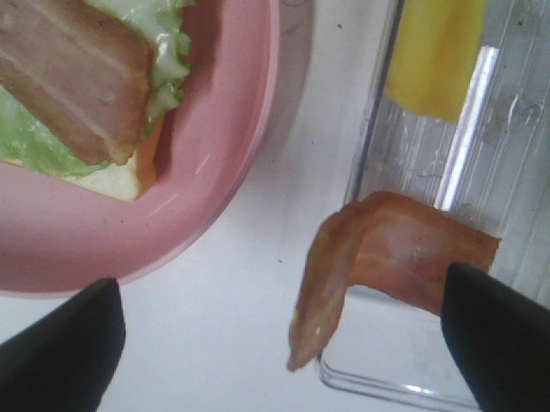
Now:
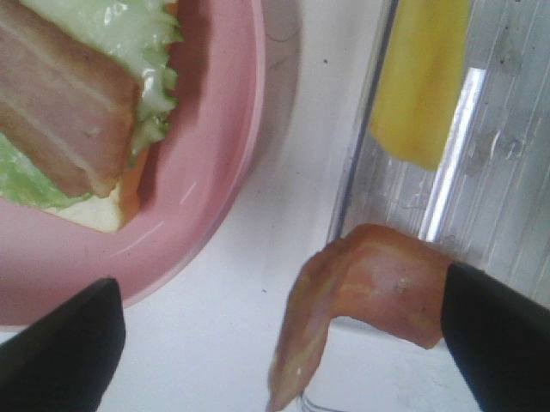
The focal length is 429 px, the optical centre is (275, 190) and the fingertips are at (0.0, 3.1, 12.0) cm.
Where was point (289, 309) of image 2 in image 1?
[309, 266]
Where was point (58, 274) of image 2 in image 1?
[77, 243]
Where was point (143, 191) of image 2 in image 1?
[160, 161]
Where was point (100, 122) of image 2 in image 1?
[116, 89]
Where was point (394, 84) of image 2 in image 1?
[412, 39]
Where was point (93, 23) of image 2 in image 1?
out of view
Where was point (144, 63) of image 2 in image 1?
[158, 27]
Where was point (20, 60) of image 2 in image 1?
[34, 27]
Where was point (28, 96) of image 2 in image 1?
[44, 64]
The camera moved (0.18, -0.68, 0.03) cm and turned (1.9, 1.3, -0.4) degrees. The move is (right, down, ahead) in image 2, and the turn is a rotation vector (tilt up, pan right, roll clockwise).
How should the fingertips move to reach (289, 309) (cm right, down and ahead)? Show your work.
In image 1: (309, 266)
Lens distortion: small
Corrected for the turn = (309, 266) rotated by (-1.9, -1.3, 0.4) degrees = (299, 281)
Disparity in y = 281 - 309 = -28 px
Pixels from centre = 281 - 190 = 91 px
Depth = (focal length * move down - pixels from centre * move ahead) / disparity = (429 * (-0.68) - 91 * 0.03) / (-28) = (-291.72 - 2.73) / (-28) = -294.45 / (-28) = 10.5 cm
Right of the camera = (x - centre x) * depth / focal length = (289 - 275) * 10.5 / 429 = 0.3 cm
Down from the camera = (y - centre y) * depth / focal length = (309 - 190) * 10.5 / 429 = 2.9 cm
From the fingertips = (right, down, depth) - fingertips = (0.3, 2.9, 10.5) - (0.0, 3.1, 12.0) = (0.3, -0.2, -1.5) cm
Between the fingers? yes
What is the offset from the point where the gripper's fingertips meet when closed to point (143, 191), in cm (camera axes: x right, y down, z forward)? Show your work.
In image 1: (160, 161)
Lens distortion: small
Corrected for the turn = (160, 161) rotated by (-1.9, -1.3, 0.4) degrees = (150, 174)
Disparity in y = 174 - 191 = -17 px
Pixels from centre = 174 - 190 = -16 px
Depth = (focal length * move down - pixels from centre * move ahead) / disparity = (429 * (-0.68) - (-16) * 0.03) / (-17) = (-291.72 - (-0.48)) / (-17) = -291.24 / (-17) = 17.1 cm
Right of the camera = (x - centre x) * depth / focal length = (143 - 275) * 17.1 / 429 = -5.3 cm
Down from the camera = (y - centre y) * depth / focal length = (191 - 190) * 17.1 / 429 = 0.0 cm
From the fingertips = (right, down, depth) - fingertips = (-5.3, 0.0, 17.1) - (0.0, 3.1, 12.0) = (-5.3, -3.1, 5.1) cm
Between the fingers? no
